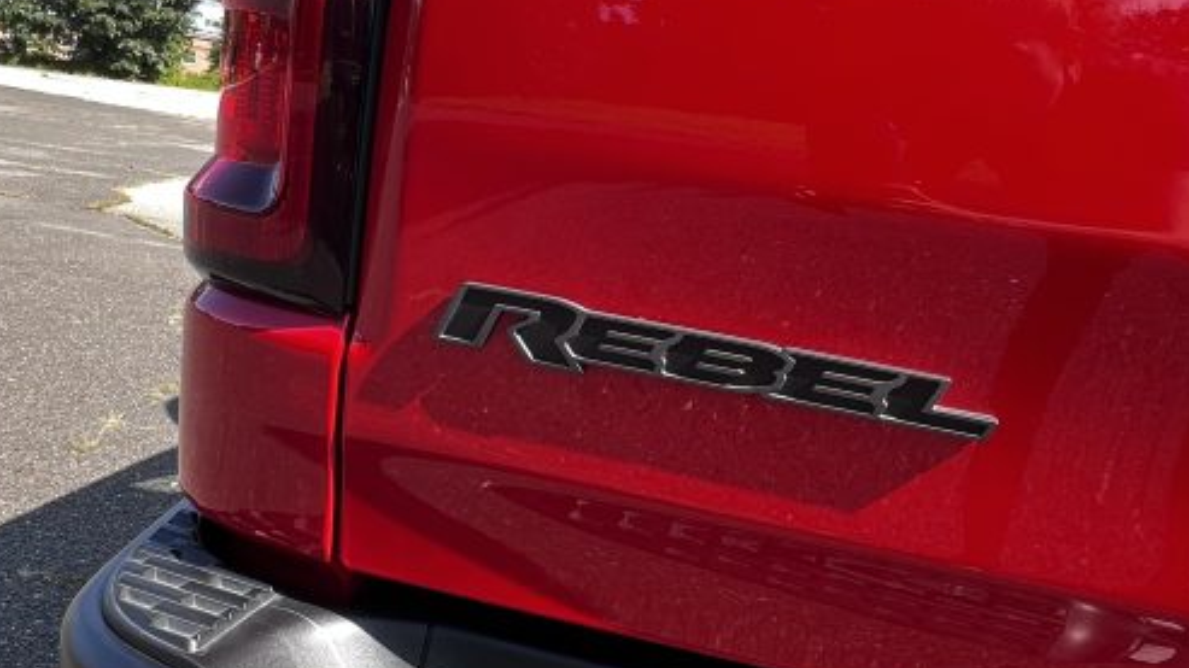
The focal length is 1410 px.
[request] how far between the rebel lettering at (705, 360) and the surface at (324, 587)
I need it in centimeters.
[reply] Around 28 centimeters, point to point.
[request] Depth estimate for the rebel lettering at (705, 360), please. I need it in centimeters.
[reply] Estimated at 70 centimeters.
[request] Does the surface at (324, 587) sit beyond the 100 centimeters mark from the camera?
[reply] Nope.
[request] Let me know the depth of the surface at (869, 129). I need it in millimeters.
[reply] 653 millimeters, roughly.
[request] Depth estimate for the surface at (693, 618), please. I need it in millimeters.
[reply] The camera is 738 millimeters from the surface at (693, 618).
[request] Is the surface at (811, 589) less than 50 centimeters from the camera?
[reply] Nope.
